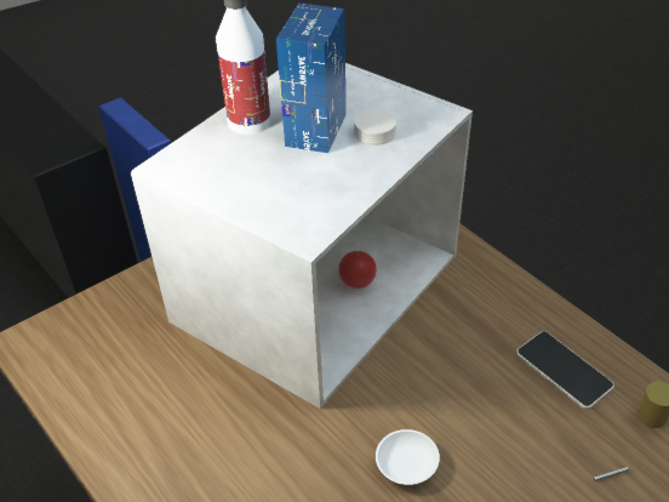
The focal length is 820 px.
viewer distance to the cylinder at <375, 126>: 1.21 meters
pixel <246, 347> depth from viewpoint: 1.27 meters
distance camera to the box at <313, 76>: 1.11 meters
depth diff pixel <154, 135> - pixel <301, 355>: 0.88 meters
farthest of pixel <347, 217> and the phone at <565, 370>: the phone at <565, 370>
point-to-point distance the phone at <565, 370>–pixel <347, 217>: 0.46 meters
pixel <352, 80> distance to camera: 1.34 meters
